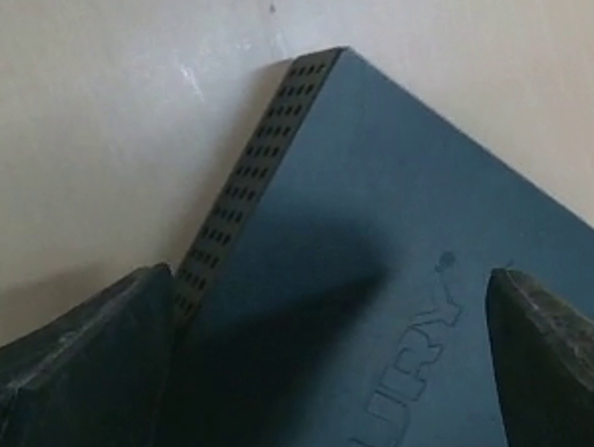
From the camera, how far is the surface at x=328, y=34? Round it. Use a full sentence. Seen from the camera, the surface at x=328, y=34 lies at a depth of 17 centimetres.
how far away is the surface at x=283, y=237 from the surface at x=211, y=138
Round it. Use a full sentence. Measured point to point, the surface at x=211, y=138 and the surface at x=283, y=237 are 3 centimetres apart.
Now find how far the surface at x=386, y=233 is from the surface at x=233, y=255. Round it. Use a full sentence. Measured in 3D, the distance from the surface at x=233, y=255 to the surface at x=386, y=233 is 3 centimetres.
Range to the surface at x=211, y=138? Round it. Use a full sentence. The z-distance from the camera to the surface at x=211, y=138 is 17 centimetres.
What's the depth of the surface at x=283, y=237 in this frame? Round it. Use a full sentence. The depth of the surface at x=283, y=237 is 15 centimetres.
